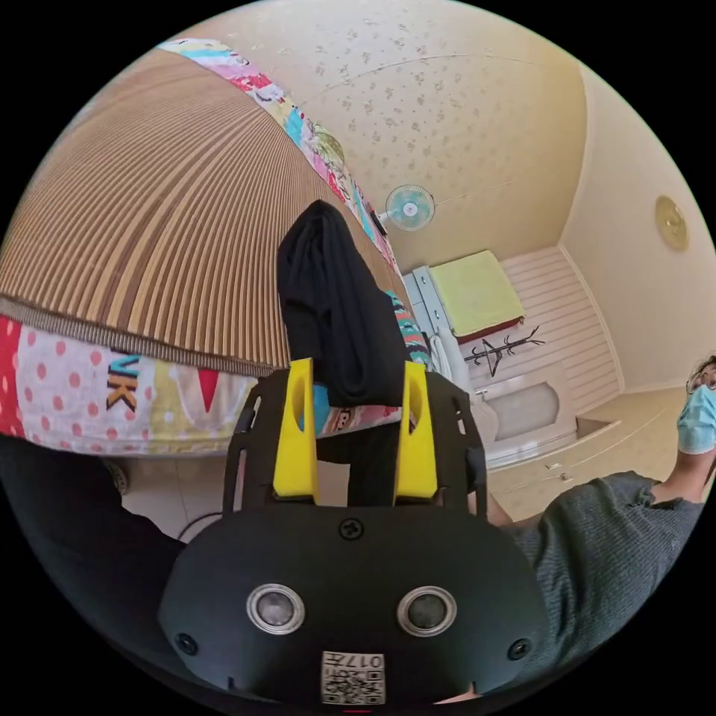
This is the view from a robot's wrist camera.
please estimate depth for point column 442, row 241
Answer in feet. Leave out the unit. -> 6.9
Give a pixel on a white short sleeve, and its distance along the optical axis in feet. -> White short sleeve not found
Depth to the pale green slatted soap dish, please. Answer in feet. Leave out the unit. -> No pale green slatted soap dish visible
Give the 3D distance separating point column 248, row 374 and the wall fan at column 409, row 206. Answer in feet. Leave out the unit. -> 5.9
